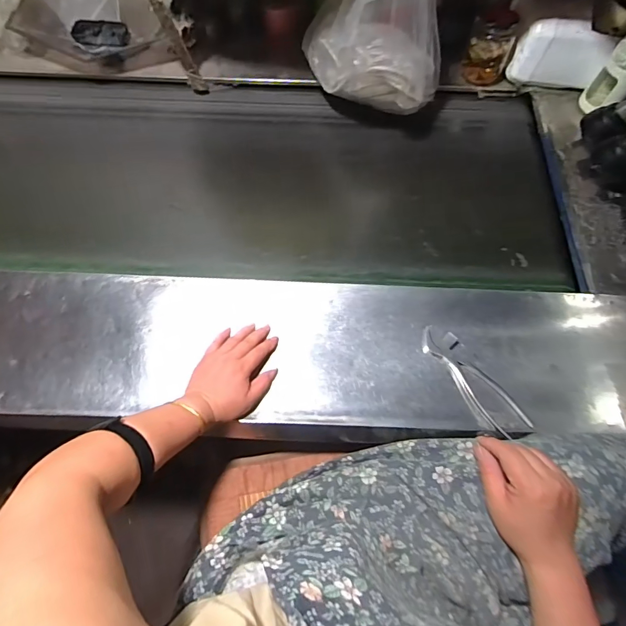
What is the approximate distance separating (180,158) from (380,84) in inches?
15.63

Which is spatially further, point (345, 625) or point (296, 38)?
point (296, 38)

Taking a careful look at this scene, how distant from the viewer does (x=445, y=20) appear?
0.907 metres

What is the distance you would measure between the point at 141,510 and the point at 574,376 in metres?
1.208

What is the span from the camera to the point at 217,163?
81.3 cm

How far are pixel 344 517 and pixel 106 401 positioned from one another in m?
0.369

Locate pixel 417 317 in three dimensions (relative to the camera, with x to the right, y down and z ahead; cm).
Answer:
(16.6, 0.8, 66.4)

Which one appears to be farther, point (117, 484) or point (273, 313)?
point (273, 313)

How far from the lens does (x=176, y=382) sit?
61.4cm

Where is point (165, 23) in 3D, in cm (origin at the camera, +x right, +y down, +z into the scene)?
(-26.2, -51.5, 74.3)

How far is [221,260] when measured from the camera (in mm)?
722

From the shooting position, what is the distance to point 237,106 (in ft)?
2.942

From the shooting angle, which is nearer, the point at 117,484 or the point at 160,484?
the point at 117,484

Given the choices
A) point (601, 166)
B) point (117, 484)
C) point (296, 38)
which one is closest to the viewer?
point (117, 484)

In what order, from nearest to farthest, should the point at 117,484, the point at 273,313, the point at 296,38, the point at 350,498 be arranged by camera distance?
the point at 117,484 < the point at 350,498 < the point at 273,313 < the point at 296,38

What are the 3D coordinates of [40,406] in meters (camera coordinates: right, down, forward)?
(-0.384, 0.132, 0.589)

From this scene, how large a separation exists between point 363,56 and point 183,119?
38.9 cm

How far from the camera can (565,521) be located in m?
0.427

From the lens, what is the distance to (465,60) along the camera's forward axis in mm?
912

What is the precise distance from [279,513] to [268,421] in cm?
13.7

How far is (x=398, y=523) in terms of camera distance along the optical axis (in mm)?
451

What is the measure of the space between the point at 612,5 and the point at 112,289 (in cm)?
100.5

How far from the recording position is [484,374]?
62.7 cm
